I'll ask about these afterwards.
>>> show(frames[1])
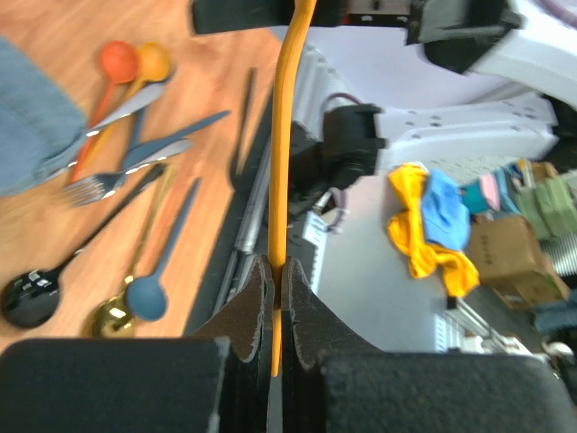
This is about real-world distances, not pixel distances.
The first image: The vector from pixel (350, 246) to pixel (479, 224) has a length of 323.6 cm.
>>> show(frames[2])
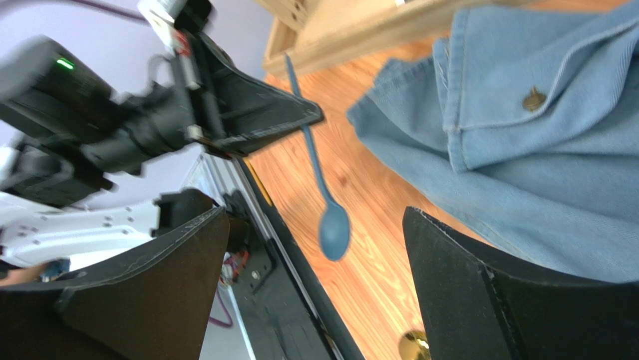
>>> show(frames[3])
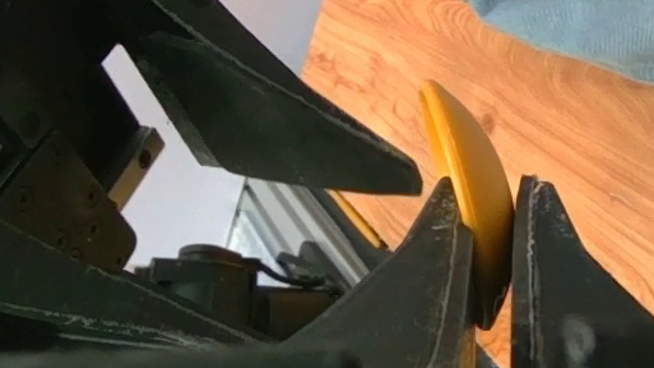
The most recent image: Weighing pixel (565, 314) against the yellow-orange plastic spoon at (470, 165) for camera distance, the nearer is pixel (565, 314).
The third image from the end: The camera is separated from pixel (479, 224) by 345.0 cm.
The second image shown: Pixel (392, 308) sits 34.2 cm from the camera.
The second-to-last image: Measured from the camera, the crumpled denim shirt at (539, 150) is 25.5 cm away.
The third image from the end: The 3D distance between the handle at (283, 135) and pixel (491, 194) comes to 397.3 cm.
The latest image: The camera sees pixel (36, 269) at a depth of 18.5 cm.
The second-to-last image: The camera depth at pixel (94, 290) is 6.2 cm.
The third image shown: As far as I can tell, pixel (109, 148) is 24.7 cm from the camera.
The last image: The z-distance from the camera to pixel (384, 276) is 9.9 cm.
